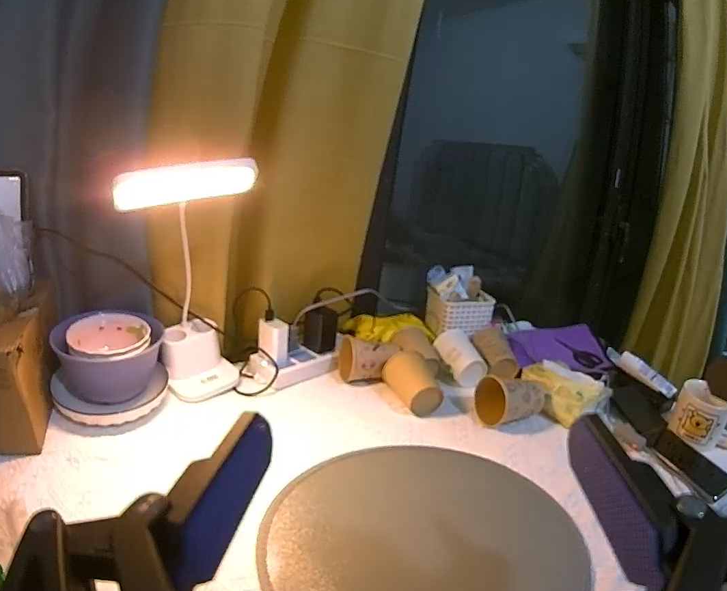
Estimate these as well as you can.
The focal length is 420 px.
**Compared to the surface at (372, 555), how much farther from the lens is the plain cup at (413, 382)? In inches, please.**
About 9.4 in.

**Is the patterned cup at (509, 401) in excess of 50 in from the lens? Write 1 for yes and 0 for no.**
0

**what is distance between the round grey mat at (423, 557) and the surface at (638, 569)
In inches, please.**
About 12.1 in.

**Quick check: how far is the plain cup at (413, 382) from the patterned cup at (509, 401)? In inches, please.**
About 5.2 in.

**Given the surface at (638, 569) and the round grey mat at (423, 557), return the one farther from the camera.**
The round grey mat at (423, 557).

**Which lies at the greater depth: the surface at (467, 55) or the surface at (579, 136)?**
The surface at (579, 136).

